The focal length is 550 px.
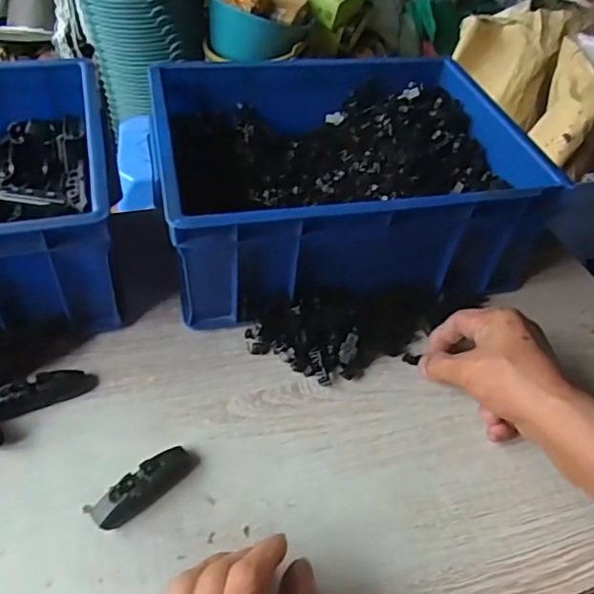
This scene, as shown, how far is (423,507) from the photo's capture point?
1.298ft

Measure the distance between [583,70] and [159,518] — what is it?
4.379 ft

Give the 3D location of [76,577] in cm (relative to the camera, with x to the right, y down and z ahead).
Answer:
(-13.8, 17.6, 34.7)

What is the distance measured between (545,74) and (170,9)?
98.7 cm

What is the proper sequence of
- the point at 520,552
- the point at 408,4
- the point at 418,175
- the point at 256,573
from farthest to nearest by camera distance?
the point at 408,4, the point at 418,175, the point at 520,552, the point at 256,573

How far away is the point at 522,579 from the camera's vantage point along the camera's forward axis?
1.202 ft

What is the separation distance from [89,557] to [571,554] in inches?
12.72

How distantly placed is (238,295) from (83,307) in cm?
12.7

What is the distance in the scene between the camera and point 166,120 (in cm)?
48.2

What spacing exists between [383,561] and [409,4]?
2.218m

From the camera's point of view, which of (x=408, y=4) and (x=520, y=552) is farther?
(x=408, y=4)

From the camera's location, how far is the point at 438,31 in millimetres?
2142

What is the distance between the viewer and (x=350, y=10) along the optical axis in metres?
1.828

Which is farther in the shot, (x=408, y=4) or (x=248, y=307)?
(x=408, y=4)

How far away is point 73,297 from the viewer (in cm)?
44.3

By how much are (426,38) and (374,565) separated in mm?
2199

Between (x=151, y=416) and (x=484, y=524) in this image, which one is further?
(x=151, y=416)

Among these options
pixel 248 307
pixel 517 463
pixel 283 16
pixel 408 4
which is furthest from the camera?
pixel 408 4

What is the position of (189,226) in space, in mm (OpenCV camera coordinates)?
(-78, -51, 399)

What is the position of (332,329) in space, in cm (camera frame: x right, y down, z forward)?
(3.1, 2.8, 47.1)

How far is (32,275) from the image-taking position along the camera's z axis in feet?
1.352

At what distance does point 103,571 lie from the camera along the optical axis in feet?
1.150

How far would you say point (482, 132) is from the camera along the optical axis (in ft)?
1.859
